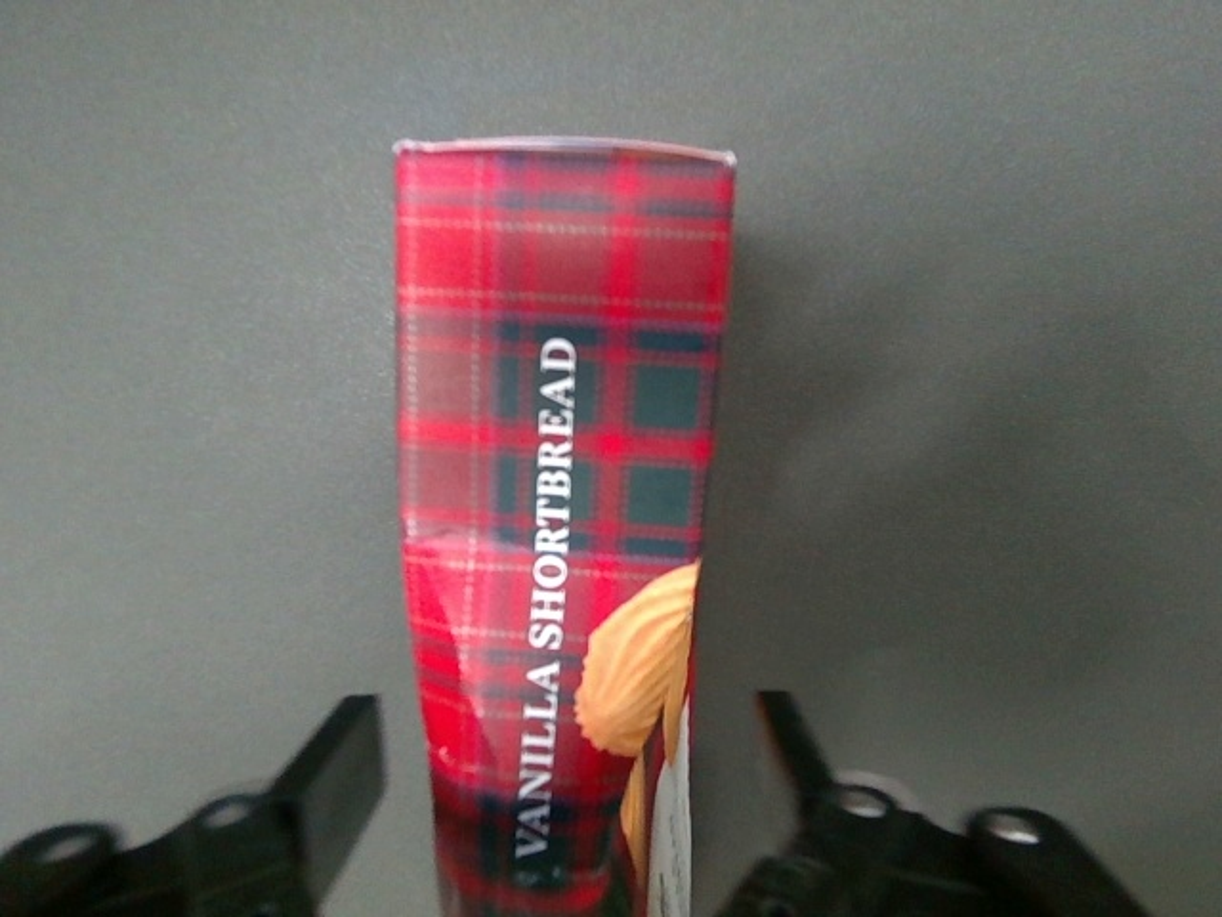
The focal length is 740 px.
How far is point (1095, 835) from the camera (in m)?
0.207
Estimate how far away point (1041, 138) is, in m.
0.169
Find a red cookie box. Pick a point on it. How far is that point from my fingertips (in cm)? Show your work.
Where the fingertips would meet: at (561, 705), depth ≈ 16.3 cm
Red cookie box: at (564, 514), depth ≈ 9.0 cm
Forward = object depth - fingertip depth = 9.0 - 16.3 = -7.3 cm
Right of the fingertips ≈ 0.6 cm
Down from the fingertips ≈ -4.7 cm
Total distance = √(forward² + right² + down²) = √((-7.3)² + 0.6² + (-4.7)²) = 8.7 cm
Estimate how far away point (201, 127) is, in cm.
18.3
